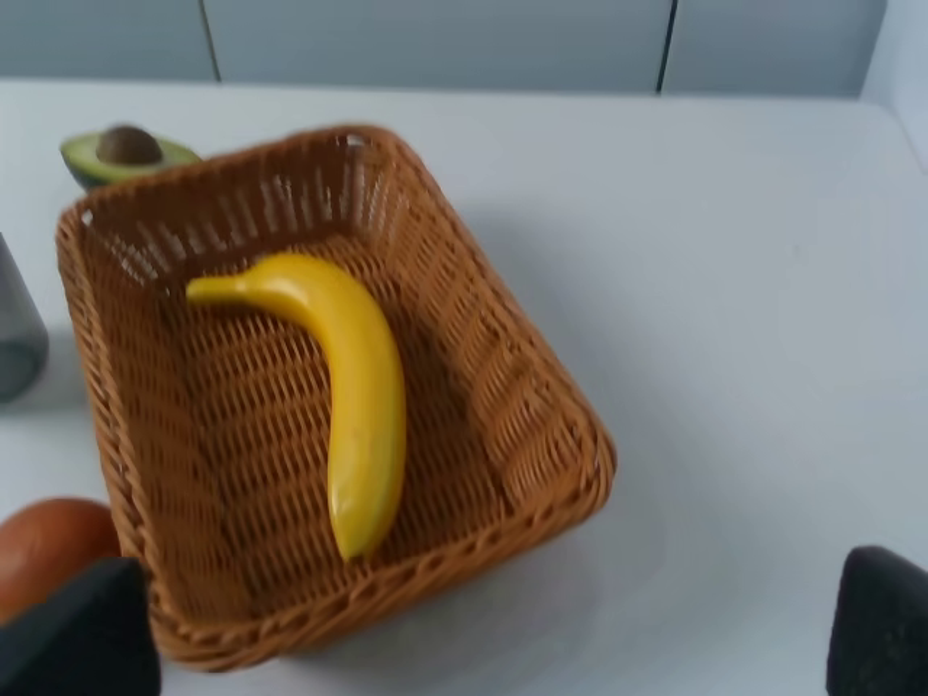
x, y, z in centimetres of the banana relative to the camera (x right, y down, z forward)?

(-5.3, 1.7, 41.6)

